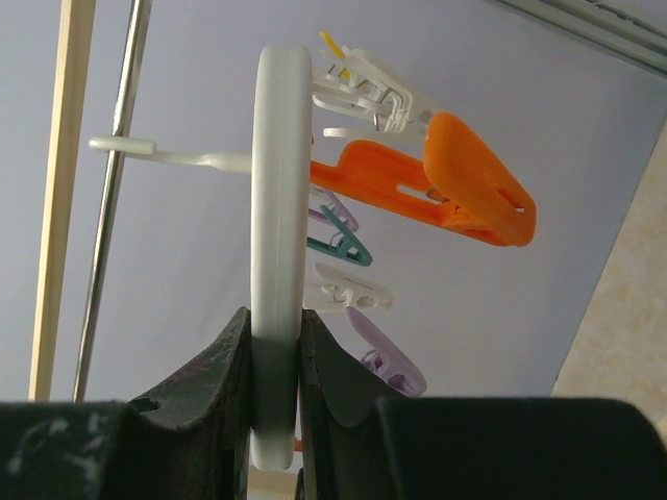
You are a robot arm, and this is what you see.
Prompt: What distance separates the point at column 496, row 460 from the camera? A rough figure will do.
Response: 32 mm

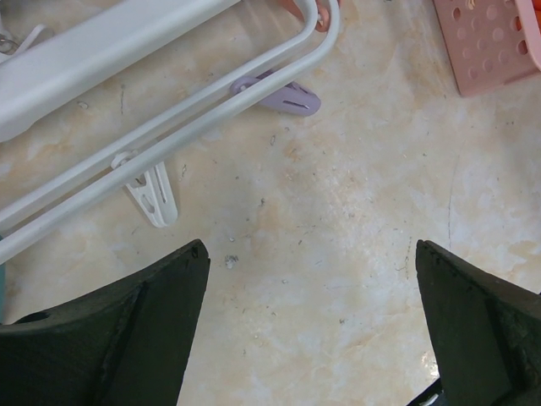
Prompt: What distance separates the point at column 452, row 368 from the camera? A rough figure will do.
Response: 105 mm

